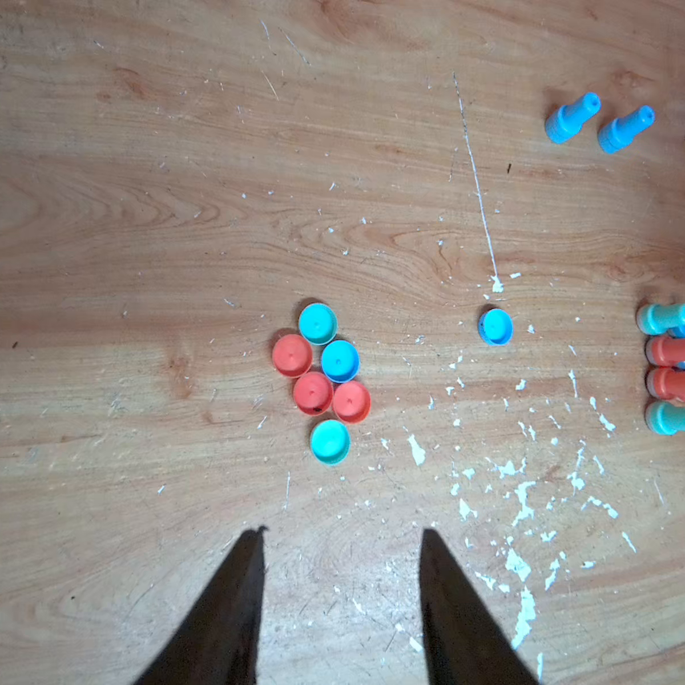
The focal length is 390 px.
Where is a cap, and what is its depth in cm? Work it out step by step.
Position in the image: (321, 379)
Opposite edges: (299, 377), (327, 408)
Apparent size = sqrt((327 - 299)^2 + (408 - 377)^2) = 42 px
Actual size: about 2.7 cm
Distance from the camera = focal length * actual size / apparent size = 390 * 2.7 / 42 = 25.1 cm
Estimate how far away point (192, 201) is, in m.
0.25
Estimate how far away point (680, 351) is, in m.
0.32
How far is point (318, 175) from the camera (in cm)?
28.0
